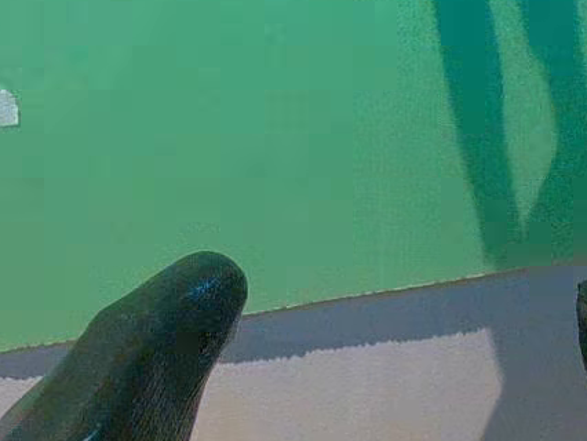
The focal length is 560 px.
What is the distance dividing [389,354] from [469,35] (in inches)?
6.49

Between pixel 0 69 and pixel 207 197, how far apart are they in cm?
8.1

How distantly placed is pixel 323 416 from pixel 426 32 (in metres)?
0.204

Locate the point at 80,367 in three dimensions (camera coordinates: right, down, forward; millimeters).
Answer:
(-26, 18, 70)

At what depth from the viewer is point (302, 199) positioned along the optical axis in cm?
23.9

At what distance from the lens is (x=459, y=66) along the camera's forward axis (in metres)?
0.228

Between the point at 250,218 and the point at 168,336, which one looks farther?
the point at 250,218

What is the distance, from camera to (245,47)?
21.0cm

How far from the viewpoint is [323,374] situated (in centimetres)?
29.0

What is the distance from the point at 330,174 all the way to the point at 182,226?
64mm

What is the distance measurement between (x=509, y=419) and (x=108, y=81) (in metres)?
0.302

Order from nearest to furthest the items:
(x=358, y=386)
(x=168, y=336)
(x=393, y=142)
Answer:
(x=168, y=336)
(x=393, y=142)
(x=358, y=386)

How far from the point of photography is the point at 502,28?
0.733 ft

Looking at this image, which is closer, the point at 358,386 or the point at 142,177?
the point at 142,177

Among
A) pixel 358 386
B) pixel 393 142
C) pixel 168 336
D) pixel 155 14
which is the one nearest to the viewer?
pixel 168 336

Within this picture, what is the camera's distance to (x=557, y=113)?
242mm

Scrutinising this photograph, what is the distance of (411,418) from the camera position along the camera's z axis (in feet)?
1.054

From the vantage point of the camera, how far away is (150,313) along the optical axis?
79mm

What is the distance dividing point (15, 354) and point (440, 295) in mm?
197

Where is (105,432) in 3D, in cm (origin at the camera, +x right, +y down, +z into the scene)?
(-2.1, 2.4, 6.4)

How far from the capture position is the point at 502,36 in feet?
0.738

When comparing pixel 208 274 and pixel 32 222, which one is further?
pixel 32 222

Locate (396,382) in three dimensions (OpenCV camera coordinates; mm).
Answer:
(57, 90, 305)
